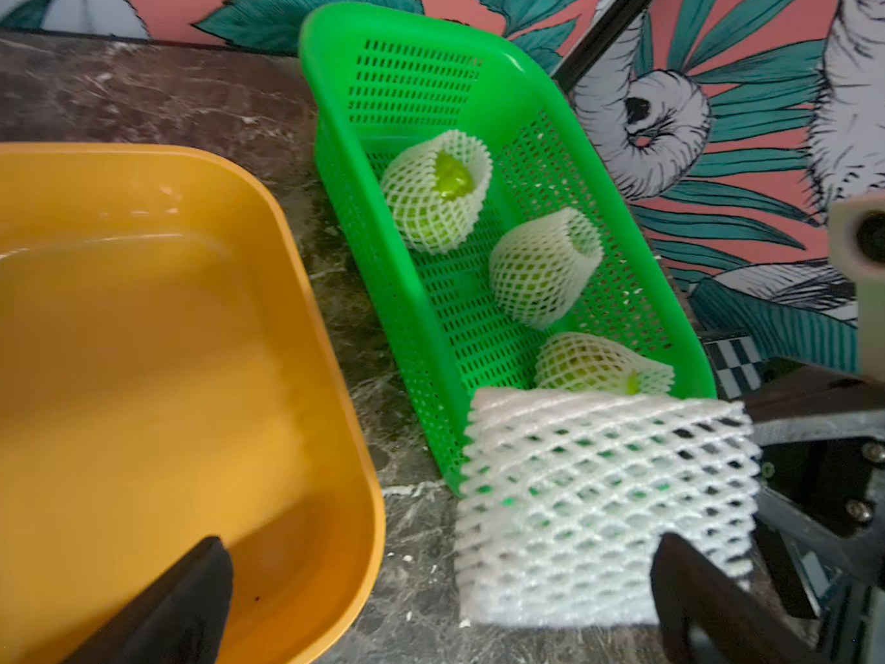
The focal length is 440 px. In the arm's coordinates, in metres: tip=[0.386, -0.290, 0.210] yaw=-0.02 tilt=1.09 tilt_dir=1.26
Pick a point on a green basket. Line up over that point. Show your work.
Green basket: pixel (407, 77)
Spot straight below the gripper: (267, 579)
Offset right in the picture ≈ 0.033 m
Offset up in the picture ≈ 0.350 m
Picture right, in the arm's axes = (cos(yaw), sin(yaw)) = (cos(-0.02), sin(-0.02)) = (1.000, -0.020)
Picture up, in the arm's axes = (-sin(yaw), cos(yaw)) = (0.020, 1.000)
Move = offset right × picture right + offset up × picture up = 0.033 × (1.000, -0.020) + 0.350 × (0.020, 1.000) = (0.040, 0.349) m
Goal = tip + move = (0.386, -0.290) + (0.040, 0.349) = (0.426, 0.059) m
Distance to move = √(0.040² + 0.349²) = 0.351 m
Already lined up (within 0.02 m)? 0.351 ≥ 0.02, so no
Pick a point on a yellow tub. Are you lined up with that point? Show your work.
Yellow tub: pixel (101, 400)
Spot straight below the gripper: (267, 579)
Offset right in the picture ≈ -0.100 m
Offset up in the picture ≈ 0.074 m
Picture right, in the arm's axes = (cos(yaw), sin(yaw)) = (cos(-0.02), sin(-0.02)) = (1.000, -0.020)
Picture up, in the arm's axes = (-sin(yaw), cos(yaw)) = (0.020, 1.000)
Move = offset right × picture right + offset up × picture up = -0.100 × (1.000, -0.020) + 0.074 × (0.020, 1.000) = (-0.099, 0.076) m
Goal = tip + move = (0.386, -0.290) + (-0.099, 0.076) = (0.287, -0.214) m
Distance to move = √((-0.099)² + 0.076²) = 0.125 m
Lined up (within 0.02 m)? 0.125 ≥ 0.02, so no
